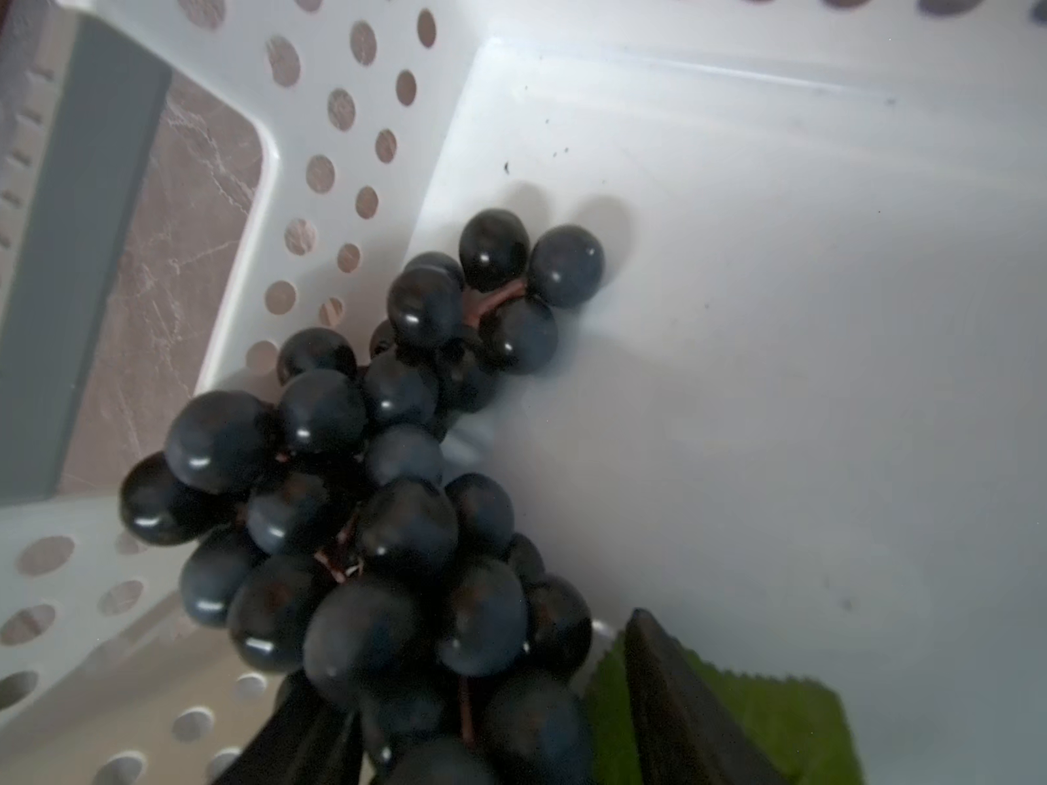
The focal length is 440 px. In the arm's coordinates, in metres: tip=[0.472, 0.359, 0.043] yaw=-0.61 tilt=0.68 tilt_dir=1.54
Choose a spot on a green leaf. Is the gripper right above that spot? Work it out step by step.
Green leaf: pixel (787, 712)
Where the gripper would land: (503, 634)
Gap right in the picture: about 0.055 m
Gap up in the picture: about -0.014 m
Picture right, in the arm's axes = (cos(yaw), sin(yaw)) = (cos(-0.61), sin(-0.61)) = (0.820, -0.573)
Picture up, in the arm's axes = (-sin(yaw), cos(yaw)) = (0.573, 0.820)
Move = gap right * picture right + gap up * picture up = 0.055 * (0.820, -0.573) + (-0.014) * (0.573, 0.820) = (0.037, -0.043) m
New position = tip + move = (0.472, 0.359) + (0.037, -0.043) = (0.509, 0.316) m
Length of the move = sqrt(0.037^2 + (-0.043)^2) = 0.057 m
Lined up (within 0.02 m)? 0.057 >= 0.02, so no
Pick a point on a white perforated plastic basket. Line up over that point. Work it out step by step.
White perforated plastic basket: pixel (818, 451)
Where the gripper would land: (503, 634)
Gap right in the picture: about 0.063 m
Gap up in the picture: about 0.037 m
Picture right, in the arm's axes = (cos(yaw), sin(yaw)) = (cos(-0.61), sin(-0.61)) = (0.820, -0.573)
Picture up, in the arm's axes = (-sin(yaw), cos(yaw)) = (0.573, 0.820)
Move = gap right * picture right + gap up * picture up = 0.063 * (0.820, -0.573) + 0.037 * (0.573, 0.820) = (0.073, -0.006) m
New position = tip + move = (0.472, 0.359) + (0.073, -0.006) = (0.545, 0.353) m
Length of the move = sqrt(0.073^2 + (-0.006)^2) = 0.073 m
Already lined up (within 0.02 m)? 0.073 >= 0.02, so no
